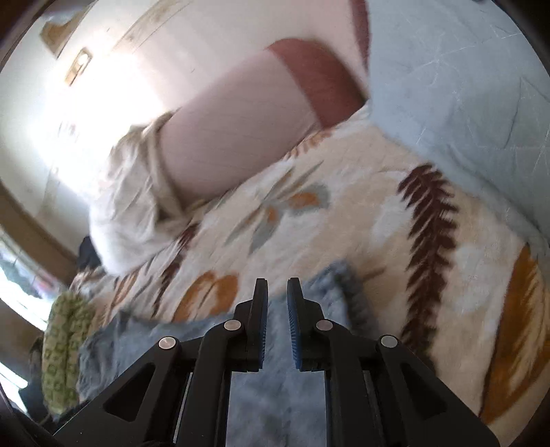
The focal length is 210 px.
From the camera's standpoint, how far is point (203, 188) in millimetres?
436

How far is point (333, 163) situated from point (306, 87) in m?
0.17

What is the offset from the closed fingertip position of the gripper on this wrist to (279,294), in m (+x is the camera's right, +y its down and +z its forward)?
(0.005, 0.027, 0.068)

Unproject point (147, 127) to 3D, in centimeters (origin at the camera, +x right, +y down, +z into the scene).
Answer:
(-32.8, -26.4, 43.6)

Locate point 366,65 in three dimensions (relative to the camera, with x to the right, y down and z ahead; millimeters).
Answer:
(167, -292, 266)

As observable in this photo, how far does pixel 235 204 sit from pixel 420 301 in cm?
31.4

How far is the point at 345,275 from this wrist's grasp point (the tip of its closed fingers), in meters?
0.07

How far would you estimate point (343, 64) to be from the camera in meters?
0.31

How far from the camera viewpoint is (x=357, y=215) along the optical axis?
8.20 inches

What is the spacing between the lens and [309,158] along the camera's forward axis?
0.32 meters

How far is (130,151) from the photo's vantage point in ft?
1.32

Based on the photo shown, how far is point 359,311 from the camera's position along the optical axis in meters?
0.14

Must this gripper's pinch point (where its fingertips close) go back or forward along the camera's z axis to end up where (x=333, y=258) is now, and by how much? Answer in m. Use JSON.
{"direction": "forward", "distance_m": 0.065}

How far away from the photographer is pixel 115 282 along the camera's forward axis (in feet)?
1.73

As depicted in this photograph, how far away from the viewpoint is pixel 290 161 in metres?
0.35

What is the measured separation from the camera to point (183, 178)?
42.3cm

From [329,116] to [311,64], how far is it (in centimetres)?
11.2

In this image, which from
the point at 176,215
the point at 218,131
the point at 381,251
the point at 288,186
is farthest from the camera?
the point at 176,215

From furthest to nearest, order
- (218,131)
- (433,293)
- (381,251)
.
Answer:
1. (218,131)
2. (381,251)
3. (433,293)

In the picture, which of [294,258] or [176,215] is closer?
[294,258]

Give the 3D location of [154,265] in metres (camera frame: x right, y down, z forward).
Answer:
(-0.265, 0.083, 0.415)

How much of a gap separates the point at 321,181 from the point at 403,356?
245mm

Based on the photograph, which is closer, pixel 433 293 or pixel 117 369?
pixel 433 293

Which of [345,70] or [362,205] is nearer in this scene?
[362,205]

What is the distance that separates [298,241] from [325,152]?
0.526 ft

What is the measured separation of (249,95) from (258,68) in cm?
6.7

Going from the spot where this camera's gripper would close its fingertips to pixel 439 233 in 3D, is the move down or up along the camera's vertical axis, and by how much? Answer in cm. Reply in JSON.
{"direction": "up", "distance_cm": 3.3}
